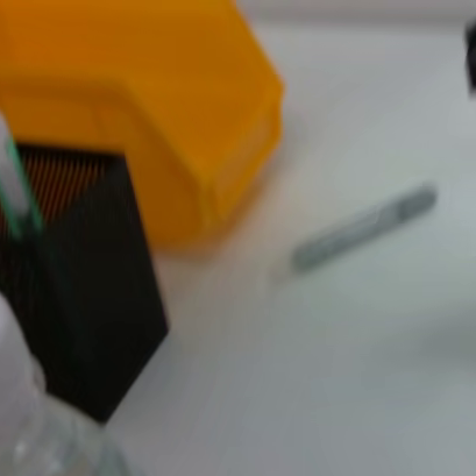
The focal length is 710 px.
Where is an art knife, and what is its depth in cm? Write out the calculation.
Location: (364, 227)
Endpoints: (357, 215), (369, 240)
Size in pixels = √((369 − 357)² + (240 − 215)²) = 28 px
Actual size ≈ 1.7 cm
Distance from the camera = focal length × actual size / size in pixels = 710 × 1.7 / 28 = 43.1 cm
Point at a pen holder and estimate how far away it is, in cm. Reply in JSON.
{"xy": [66, 267], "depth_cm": 28.3}
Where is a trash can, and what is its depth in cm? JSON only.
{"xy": [113, 93], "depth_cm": 36.5}
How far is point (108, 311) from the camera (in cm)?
31.7
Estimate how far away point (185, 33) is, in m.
0.468
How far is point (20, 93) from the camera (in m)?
0.386
